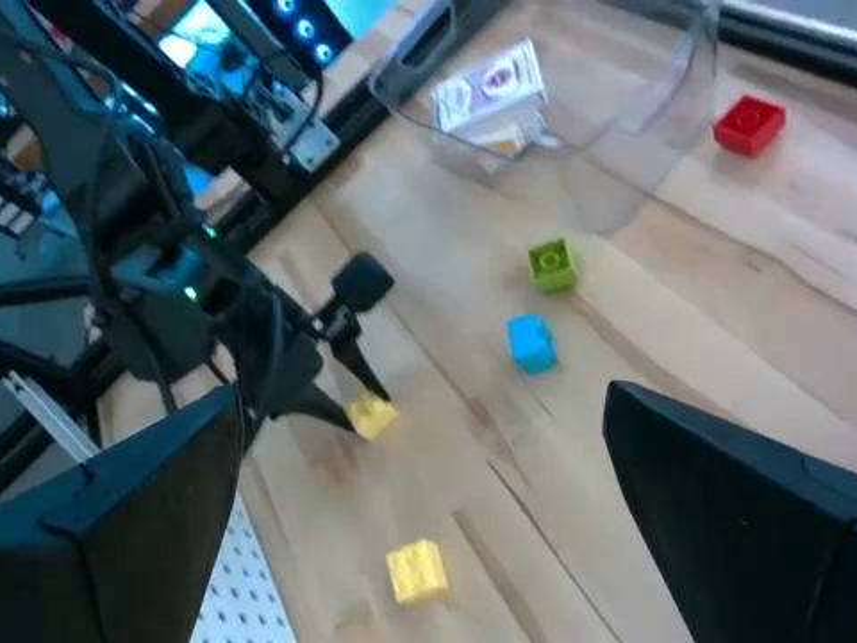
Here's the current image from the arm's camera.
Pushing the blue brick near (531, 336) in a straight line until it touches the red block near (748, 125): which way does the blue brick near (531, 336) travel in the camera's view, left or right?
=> right
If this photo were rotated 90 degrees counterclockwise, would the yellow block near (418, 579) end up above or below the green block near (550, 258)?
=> below
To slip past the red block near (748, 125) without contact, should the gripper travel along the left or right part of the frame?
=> left
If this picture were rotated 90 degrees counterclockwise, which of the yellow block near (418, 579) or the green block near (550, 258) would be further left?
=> the green block
